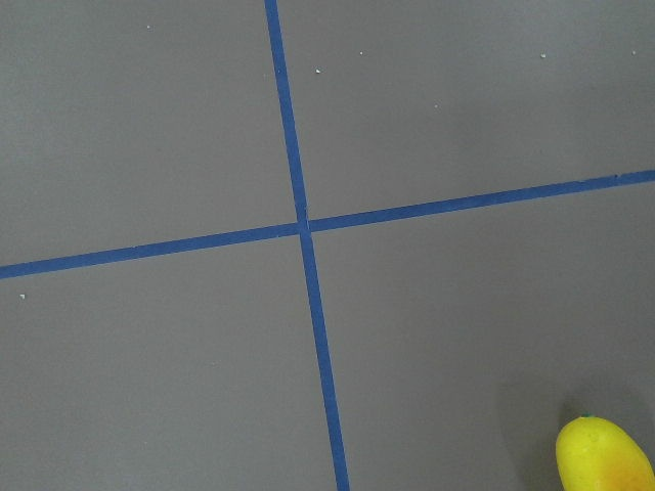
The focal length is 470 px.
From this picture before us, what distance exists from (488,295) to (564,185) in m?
0.113

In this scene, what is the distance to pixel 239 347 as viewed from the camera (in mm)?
387

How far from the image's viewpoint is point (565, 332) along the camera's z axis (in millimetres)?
394

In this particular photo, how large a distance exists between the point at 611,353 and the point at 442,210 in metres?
0.184

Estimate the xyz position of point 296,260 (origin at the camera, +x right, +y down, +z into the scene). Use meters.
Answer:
(-0.026, 0.011, 0.391)

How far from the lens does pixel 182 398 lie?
385 mm

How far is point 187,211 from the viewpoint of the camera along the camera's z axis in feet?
1.283

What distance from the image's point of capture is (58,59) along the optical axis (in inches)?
15.51

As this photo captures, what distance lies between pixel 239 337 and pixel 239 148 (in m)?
0.155

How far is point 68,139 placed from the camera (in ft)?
1.284

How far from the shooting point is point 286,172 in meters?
0.394

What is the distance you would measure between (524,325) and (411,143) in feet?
0.584

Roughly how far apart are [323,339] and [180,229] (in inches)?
5.83

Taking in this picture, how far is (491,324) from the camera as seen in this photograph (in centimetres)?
39.3

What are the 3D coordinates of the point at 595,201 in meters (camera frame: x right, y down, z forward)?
(0.225, -0.039, 0.399)

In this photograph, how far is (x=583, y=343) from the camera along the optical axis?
0.394 m

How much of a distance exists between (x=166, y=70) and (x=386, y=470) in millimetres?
376

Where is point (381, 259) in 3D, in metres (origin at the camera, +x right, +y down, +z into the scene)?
(0.044, 0.010, 0.393)
